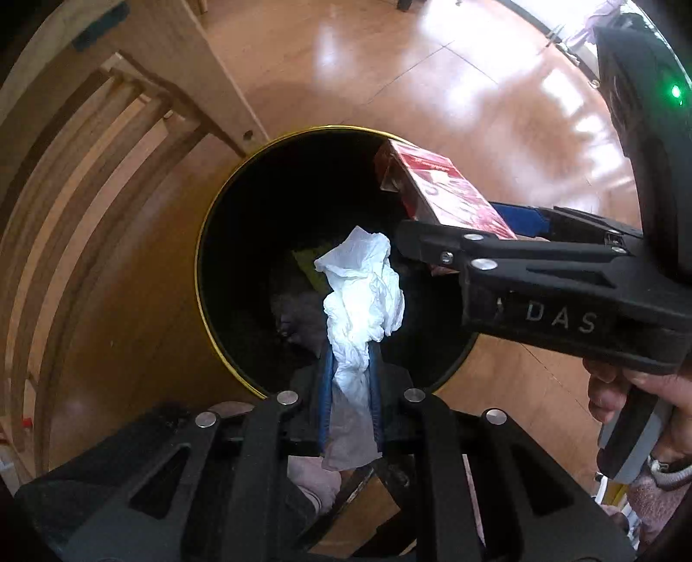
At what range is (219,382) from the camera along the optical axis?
0.362m

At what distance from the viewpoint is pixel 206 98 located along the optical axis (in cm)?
12.8

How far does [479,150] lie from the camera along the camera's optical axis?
0.547m

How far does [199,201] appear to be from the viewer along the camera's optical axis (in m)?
0.387

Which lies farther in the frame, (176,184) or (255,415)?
(176,184)

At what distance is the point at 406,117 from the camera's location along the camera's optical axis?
53.1 cm

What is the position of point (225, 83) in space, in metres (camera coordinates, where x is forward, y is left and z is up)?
(0.129, 0.083, 0.134)

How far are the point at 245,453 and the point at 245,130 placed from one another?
23.3cm

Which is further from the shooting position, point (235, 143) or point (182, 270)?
point (182, 270)

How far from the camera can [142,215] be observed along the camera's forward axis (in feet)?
1.163

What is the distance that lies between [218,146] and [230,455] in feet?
1.653

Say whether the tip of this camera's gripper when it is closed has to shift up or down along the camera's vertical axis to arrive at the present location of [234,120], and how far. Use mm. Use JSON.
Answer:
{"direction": "up", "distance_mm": 163}

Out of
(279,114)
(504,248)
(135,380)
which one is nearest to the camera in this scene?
(504,248)

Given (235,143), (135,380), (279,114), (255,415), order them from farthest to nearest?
(279,114), (135,380), (235,143), (255,415)

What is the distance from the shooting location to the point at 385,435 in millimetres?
65

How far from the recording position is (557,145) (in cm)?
64.3

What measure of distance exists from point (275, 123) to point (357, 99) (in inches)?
8.01

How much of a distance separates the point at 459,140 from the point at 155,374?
0.798m

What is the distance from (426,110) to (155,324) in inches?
29.16

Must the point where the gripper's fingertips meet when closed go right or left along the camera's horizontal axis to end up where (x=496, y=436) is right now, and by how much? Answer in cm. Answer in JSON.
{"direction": "right", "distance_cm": 4.1}

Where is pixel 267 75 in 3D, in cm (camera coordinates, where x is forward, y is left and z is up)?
(47.6, 19.0, 49.2)

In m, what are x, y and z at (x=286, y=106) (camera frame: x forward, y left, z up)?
(0.472, 0.129, 0.375)

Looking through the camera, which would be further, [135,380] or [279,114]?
[279,114]

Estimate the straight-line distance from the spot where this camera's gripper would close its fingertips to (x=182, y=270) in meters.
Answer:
0.359

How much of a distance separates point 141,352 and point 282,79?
0.640 metres

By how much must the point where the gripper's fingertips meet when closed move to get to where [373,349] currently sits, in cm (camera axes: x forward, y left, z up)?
(-2.6, -1.1, 0.7)

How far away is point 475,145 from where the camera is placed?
549 millimetres
